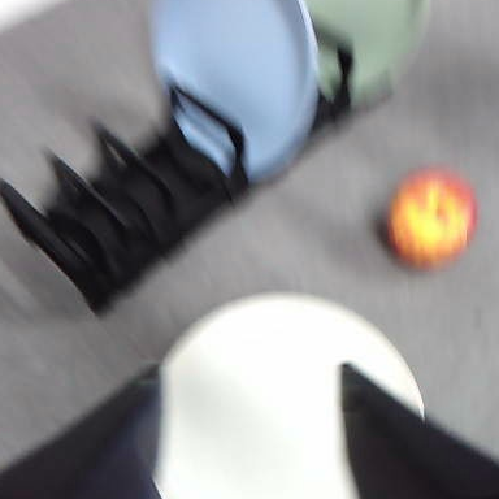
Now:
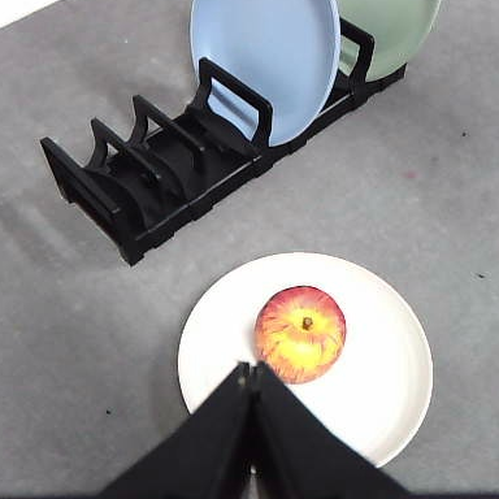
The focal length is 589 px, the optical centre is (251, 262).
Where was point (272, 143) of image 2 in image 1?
[250, 178]
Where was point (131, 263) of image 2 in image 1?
[98, 313]
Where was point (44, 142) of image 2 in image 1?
[2, 186]
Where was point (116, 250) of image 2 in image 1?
[81, 299]
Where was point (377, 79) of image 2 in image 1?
[361, 99]
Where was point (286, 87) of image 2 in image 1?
[261, 115]
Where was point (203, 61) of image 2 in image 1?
[171, 85]
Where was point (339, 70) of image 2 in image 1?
[322, 96]
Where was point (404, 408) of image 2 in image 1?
hidden
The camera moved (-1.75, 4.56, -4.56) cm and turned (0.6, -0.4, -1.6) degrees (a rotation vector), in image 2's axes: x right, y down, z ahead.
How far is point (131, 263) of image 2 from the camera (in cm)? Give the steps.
Same point in image 1: (98, 313)
Lens distortion: small
Without the rotation = (98, 313) rotated by (-0.6, 0.4, 1.6) degrees = (101, 315)
Disparity in y = 315 - 263 = 52 px
Pixels from centre = 315 - 262 = 53 px
Depth = (focal length * move down - pixels from centre * move ahead) / disparity = (589 * 4.56 - 53 * (-4.56)) / 52 = (2685.84 - (-241.68)) / 52 = 2927.52 / 52 = 56.3 cm
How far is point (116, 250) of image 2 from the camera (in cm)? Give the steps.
Same point in image 1: (81, 299)
Lens distortion: small
Without the rotation = (81, 299) rotated by (-0.6, 0.4, 1.6) degrees = (84, 300)
Disparity in y = 300 - 250 = 50 px
Pixels from centre = 300 - 262 = 38 px
Depth = (focal length * move down - pixels from centre * move ahead) / disparity = (589 * 4.56 - 38 * (-4.56)) / 50 = (2685.84 - (-173.28)) / 50 = 2859.12 / 50 = 57.2 cm
